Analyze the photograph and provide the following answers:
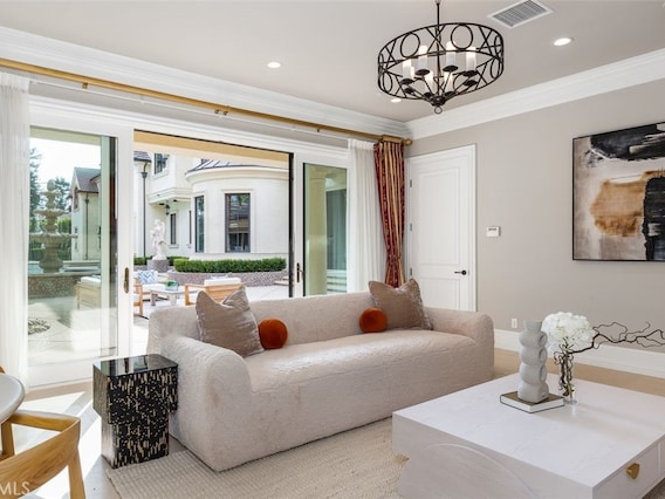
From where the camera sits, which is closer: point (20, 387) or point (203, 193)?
point (20, 387)

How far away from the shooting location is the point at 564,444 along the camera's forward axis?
192 cm

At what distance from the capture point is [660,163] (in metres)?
4.02

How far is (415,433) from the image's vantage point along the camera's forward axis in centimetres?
218

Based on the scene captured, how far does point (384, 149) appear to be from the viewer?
19.2 ft

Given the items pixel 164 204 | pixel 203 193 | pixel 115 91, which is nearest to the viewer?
pixel 115 91

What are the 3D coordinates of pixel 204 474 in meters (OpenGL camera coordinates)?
(-0.64, -1.13, -2.27)

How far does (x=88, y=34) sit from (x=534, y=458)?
402cm

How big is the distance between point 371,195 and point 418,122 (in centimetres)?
117

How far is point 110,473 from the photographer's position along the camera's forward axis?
227 centimetres

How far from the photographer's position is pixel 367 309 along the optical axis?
12.9ft

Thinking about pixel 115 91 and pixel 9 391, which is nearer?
pixel 9 391

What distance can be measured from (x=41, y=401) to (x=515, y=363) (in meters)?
4.06

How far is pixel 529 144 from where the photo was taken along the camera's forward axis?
494 cm

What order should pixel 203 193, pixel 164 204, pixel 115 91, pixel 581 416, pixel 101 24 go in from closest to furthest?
pixel 581 416, pixel 101 24, pixel 115 91, pixel 203 193, pixel 164 204

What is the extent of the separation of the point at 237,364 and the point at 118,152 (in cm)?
270

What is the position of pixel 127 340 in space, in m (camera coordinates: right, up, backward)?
(-1.88, -0.83, -4.13)

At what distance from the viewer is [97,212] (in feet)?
13.2

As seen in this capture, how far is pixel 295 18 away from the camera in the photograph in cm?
329

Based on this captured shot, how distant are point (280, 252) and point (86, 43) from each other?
31.6 ft

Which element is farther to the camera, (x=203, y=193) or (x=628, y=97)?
(x=203, y=193)

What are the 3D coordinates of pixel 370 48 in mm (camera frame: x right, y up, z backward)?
(315, 1679, -3833)

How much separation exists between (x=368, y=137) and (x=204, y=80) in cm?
220
